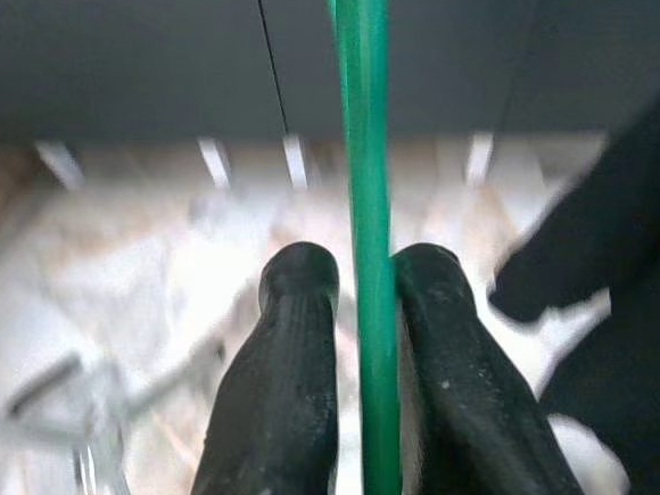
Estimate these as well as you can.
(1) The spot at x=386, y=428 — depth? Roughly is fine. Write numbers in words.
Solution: Seven centimetres.
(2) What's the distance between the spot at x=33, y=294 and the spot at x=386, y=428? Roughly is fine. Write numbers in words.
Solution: One hundred thirteen centimetres.
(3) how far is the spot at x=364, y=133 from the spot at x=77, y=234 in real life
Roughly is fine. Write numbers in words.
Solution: One hundred sixteen centimetres.
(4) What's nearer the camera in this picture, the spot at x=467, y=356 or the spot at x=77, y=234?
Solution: The spot at x=467, y=356.
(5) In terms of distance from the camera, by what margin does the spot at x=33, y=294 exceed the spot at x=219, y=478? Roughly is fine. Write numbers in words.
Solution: Ninety-three centimetres.
